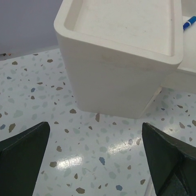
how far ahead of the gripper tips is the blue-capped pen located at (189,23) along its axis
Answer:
Along where the gripper points, the separation between its tips and the blue-capped pen located at (189,23) is 12.6 inches.
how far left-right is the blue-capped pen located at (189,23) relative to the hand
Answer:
Laterally, the blue-capped pen located at (189,23) lies away from the gripper tips by 8.8 inches right.
